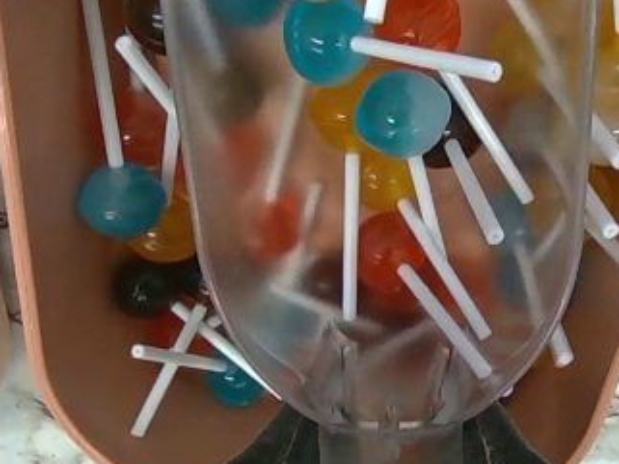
- Euclidean the spot at (x=369, y=52)–the spot at (x=234, y=220) (cm): 3.4
- distance camera to the spot at (x=340, y=428) (cm): 12.1
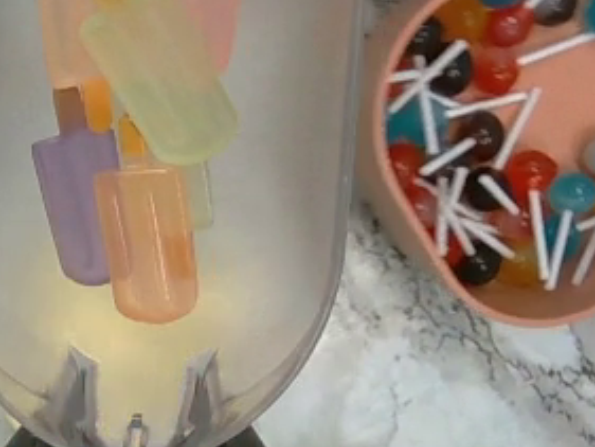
- Euclidean the spot at (x=549, y=47)–the spot at (x=526, y=382) (cm): 11.3
- distance camera to the spot at (x=526, y=382) (cm): 30.1
